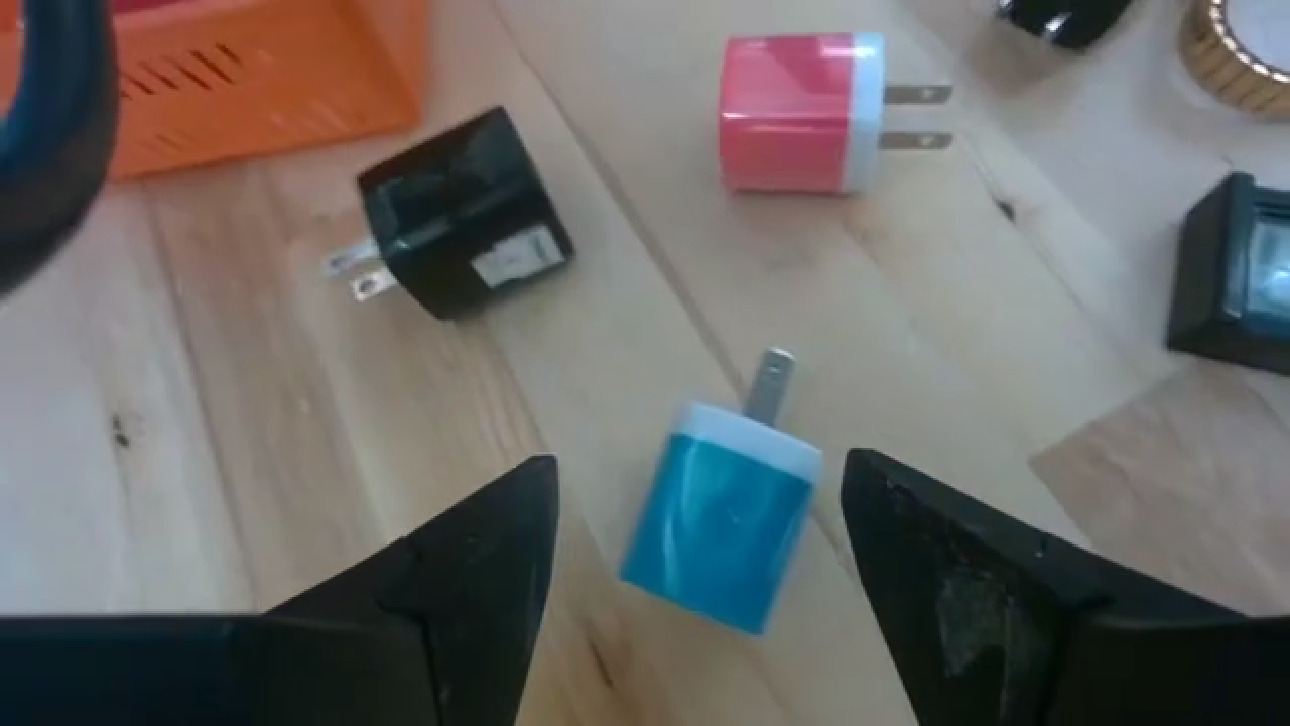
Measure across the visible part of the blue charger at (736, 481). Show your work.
Physical size ≈ 2.7 cm
Endpoints: (663, 455), (809, 507)
Size in pixels = sqrt((809 - 663)^2 + (507 - 455)^2) = 155 px
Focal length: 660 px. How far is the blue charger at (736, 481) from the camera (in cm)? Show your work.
Depth = focal length * physical size / size in pixels = 660 * 2.7 / 155 = 11.5 cm
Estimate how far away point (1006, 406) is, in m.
0.138
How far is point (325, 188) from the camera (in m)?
0.188
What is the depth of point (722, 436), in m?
0.115
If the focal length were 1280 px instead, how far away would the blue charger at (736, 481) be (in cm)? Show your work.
Depth = focal length * physical size / size in pixels = 1280 * 2.7 / 155 = 22.3 cm
